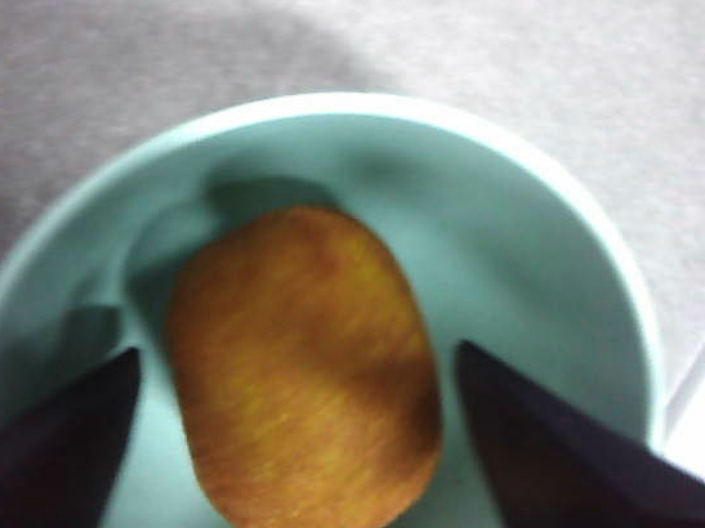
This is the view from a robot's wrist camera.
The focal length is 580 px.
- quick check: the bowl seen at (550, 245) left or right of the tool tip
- Right, no doubt.
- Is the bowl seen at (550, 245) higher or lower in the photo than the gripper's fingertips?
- In the photo, the bowl seen at (550, 245) appears higher than the gripper's fingertips.
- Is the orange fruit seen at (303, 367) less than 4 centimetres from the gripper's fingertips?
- yes
